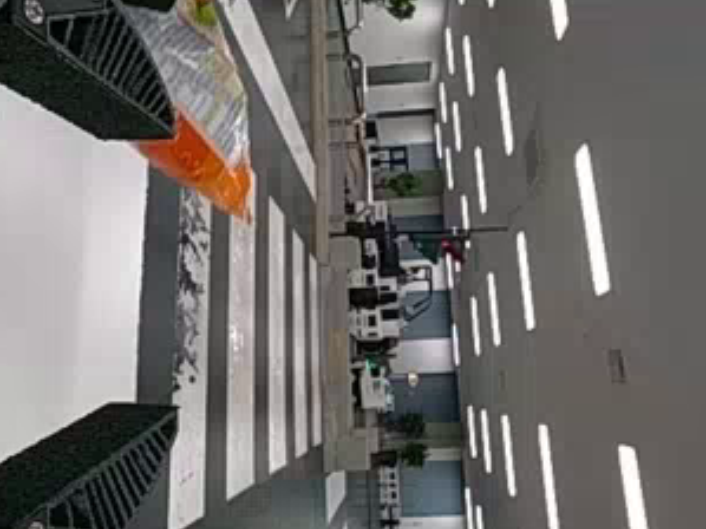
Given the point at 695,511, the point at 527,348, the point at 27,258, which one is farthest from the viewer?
the point at 527,348

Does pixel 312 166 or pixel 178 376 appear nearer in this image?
pixel 178 376

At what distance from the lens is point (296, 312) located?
5.164 meters

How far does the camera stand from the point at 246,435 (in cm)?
338.4

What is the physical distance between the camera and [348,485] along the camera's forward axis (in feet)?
28.596

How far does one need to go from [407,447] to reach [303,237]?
952.5 centimetres

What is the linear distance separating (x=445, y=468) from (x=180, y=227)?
12723 millimetres

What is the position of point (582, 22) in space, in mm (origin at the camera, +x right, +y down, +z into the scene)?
(1924, -2035, 4253)

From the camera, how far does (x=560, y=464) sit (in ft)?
17.690

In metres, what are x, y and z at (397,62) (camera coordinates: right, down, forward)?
(1.071, -4.800, 12.182)

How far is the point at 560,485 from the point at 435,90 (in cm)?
933.0

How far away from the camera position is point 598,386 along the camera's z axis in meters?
4.277

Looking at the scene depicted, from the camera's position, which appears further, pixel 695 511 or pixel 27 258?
pixel 695 511

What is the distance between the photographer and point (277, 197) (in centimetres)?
468.1

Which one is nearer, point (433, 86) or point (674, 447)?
point (674, 447)

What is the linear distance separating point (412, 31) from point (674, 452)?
10.558 m

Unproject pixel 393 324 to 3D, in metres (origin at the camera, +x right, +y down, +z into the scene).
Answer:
(0.791, 1.182, 10.054)

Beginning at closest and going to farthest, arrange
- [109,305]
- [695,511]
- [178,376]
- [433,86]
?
[109,305]
[178,376]
[695,511]
[433,86]

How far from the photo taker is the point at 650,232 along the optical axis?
128.77 inches

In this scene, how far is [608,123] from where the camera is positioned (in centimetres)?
383.5

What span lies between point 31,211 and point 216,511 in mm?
2747

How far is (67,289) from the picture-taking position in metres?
0.495

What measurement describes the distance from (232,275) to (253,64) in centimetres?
188.6
